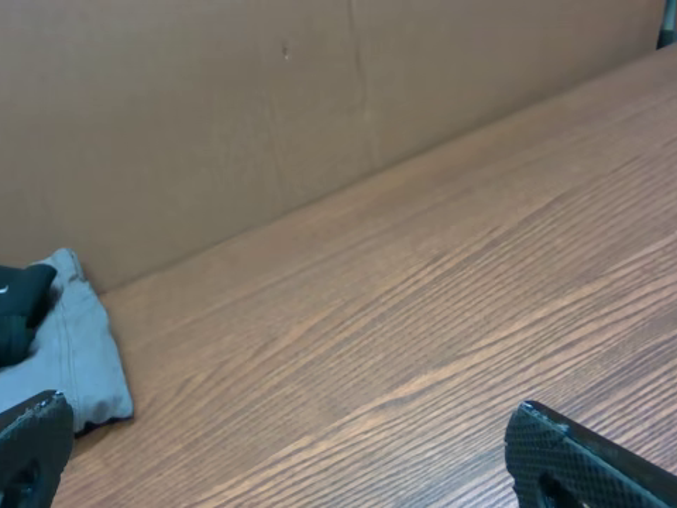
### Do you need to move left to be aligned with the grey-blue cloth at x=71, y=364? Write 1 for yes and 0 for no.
1

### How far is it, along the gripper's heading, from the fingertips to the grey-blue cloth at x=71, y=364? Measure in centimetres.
22.9

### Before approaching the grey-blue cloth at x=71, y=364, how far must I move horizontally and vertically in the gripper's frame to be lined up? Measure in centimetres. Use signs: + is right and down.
(-18.5, 17.6)

